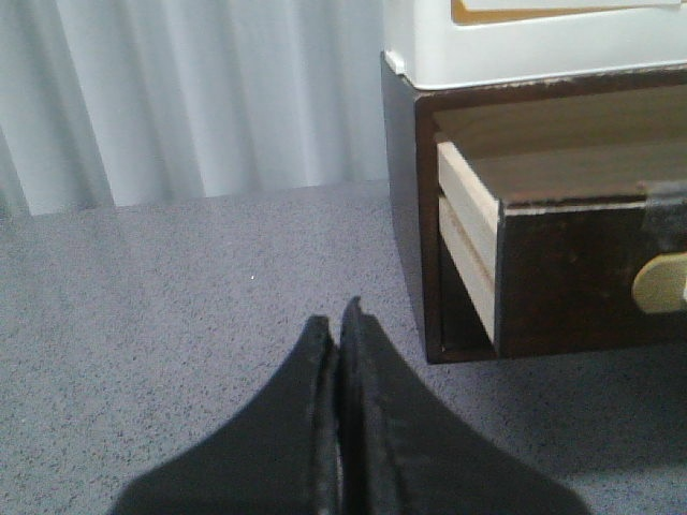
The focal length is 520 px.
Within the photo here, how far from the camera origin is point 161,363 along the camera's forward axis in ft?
1.479

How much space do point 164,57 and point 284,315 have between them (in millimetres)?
432

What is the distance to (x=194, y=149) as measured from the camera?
30.81 inches

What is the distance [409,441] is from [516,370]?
0.355 meters

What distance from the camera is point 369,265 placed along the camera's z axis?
1.857 ft

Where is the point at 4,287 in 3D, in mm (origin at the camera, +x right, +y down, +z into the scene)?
(-393, 62, 614)

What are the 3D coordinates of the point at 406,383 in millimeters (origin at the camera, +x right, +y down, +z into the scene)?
(10, 25, 88)

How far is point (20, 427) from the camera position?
0.396 metres

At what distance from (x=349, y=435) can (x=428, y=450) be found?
0.034m

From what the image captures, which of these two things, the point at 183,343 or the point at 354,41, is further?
the point at 354,41

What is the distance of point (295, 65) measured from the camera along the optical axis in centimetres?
73.1

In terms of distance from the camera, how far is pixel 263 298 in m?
0.528

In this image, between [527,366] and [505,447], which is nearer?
[505,447]

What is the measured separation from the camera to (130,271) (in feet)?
2.014

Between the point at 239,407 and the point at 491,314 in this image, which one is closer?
the point at 491,314

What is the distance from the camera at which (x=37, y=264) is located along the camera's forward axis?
661 mm

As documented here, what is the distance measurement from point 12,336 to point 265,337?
25.7 cm

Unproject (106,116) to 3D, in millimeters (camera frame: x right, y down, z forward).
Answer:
(-338, -167, 755)

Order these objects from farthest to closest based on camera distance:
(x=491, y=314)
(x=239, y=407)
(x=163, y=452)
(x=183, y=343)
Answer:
1. (x=183, y=343)
2. (x=239, y=407)
3. (x=163, y=452)
4. (x=491, y=314)

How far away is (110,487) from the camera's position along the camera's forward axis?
1.108 ft

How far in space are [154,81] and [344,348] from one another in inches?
27.85

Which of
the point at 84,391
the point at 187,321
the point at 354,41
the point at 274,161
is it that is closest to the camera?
the point at 84,391

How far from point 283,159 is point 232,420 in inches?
28.98
